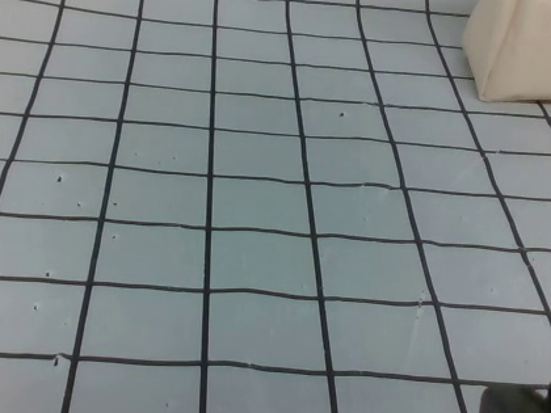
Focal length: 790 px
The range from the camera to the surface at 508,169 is 545mm.
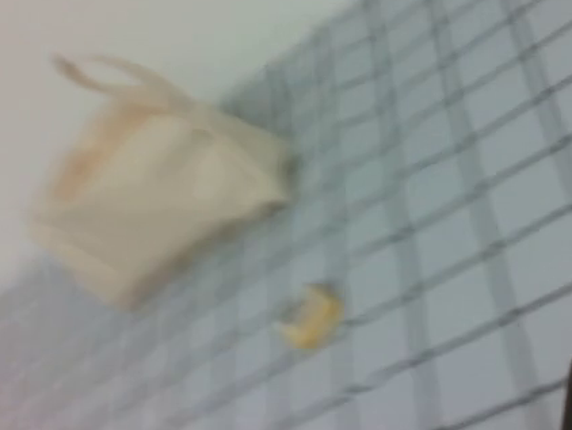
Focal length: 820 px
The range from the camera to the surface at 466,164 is 440mm.
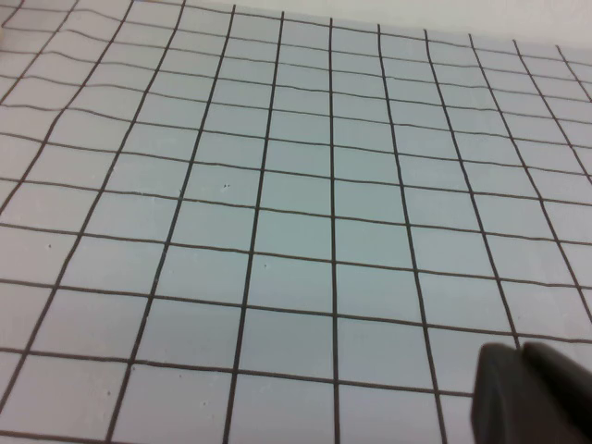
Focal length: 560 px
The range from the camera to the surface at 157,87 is 451mm.
